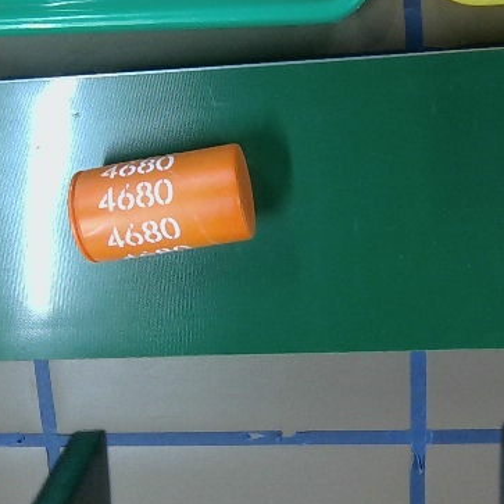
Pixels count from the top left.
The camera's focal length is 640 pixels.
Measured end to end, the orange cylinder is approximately 8.7 centimetres.
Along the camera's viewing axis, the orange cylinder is 29.2 centimetres out.
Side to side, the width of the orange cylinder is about 4.5 centimetres.
